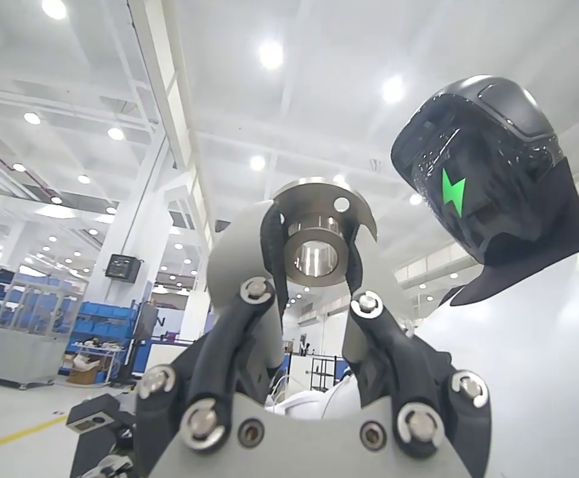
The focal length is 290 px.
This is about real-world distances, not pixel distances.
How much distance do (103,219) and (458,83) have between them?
884.1 centimetres

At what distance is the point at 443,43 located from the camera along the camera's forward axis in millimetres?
3843

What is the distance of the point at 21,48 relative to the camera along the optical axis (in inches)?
179.30

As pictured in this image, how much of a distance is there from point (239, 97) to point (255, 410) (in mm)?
5832

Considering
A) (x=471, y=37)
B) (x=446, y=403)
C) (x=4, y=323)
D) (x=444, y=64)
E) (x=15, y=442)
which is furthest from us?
(x=4, y=323)

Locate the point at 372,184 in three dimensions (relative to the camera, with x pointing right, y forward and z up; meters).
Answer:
(1.925, 6.516, 1.258)

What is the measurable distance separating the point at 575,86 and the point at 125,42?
703.8 centimetres

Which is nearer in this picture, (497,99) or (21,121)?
(497,99)

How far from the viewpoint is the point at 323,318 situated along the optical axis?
8326mm

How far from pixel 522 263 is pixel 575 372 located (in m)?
0.157

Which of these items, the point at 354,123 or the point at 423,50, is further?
the point at 354,123

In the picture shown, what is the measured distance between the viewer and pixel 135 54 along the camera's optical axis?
4460 millimetres

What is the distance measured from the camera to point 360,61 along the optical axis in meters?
4.286

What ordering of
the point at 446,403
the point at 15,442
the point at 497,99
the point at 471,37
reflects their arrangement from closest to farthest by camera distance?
the point at 446,403, the point at 497,99, the point at 15,442, the point at 471,37

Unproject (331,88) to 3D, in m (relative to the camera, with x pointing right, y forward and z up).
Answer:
(0.702, 4.735, 2.535)

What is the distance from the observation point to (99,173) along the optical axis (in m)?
6.991

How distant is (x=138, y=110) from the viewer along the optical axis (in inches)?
222.70

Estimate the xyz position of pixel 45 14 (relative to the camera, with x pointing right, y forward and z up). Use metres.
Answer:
(-3.607, 4.038, 3.294)

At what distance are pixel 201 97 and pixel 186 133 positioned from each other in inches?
36.84

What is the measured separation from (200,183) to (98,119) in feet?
8.201

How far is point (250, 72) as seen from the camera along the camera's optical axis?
15.571 ft

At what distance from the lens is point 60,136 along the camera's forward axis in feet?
20.265

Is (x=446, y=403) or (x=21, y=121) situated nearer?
(x=446, y=403)
